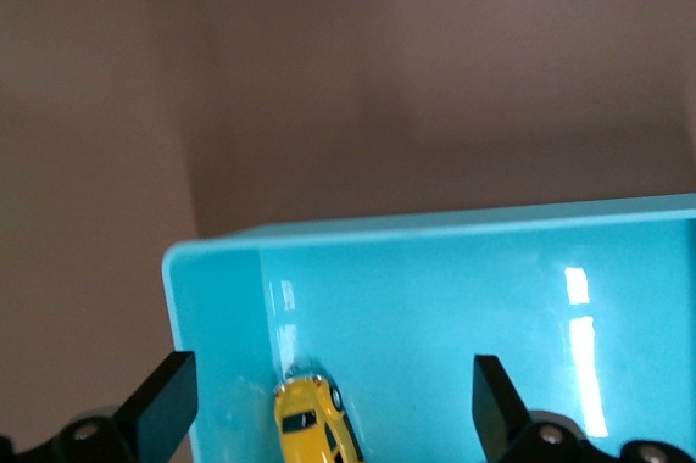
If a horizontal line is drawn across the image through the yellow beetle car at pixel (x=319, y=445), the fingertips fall above it.
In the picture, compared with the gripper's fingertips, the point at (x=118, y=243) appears higher.
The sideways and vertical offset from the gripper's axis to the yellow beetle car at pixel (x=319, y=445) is 2 cm left and 13 cm down.
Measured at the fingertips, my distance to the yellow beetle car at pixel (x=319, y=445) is 19 cm.
